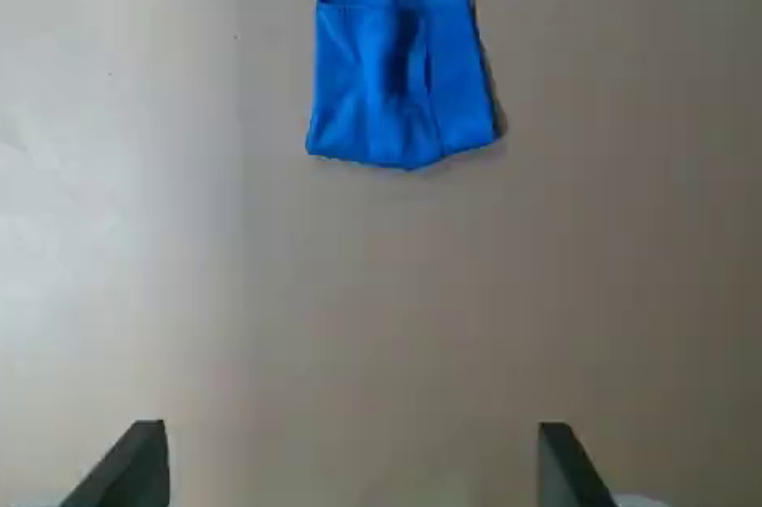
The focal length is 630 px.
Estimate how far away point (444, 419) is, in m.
0.63
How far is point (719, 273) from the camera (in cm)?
58.7
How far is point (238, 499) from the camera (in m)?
0.65
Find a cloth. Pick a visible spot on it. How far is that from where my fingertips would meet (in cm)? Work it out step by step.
Where the fingertips would meet: at (356, 428), depth ≈ 15.6 cm
Cloth: at (401, 86), depth ≈ 53.0 cm
Forward = object depth - fingertip depth = 53.0 - 15.6 = 37.4 cm
Right of the fingertips ≈ 1.7 cm
Down from the fingertips ≈ -15.9 cm
Total distance = √(forward² + right² + down²) = √(37.4² + 1.7² + (-15.9)²) = 40.7 cm
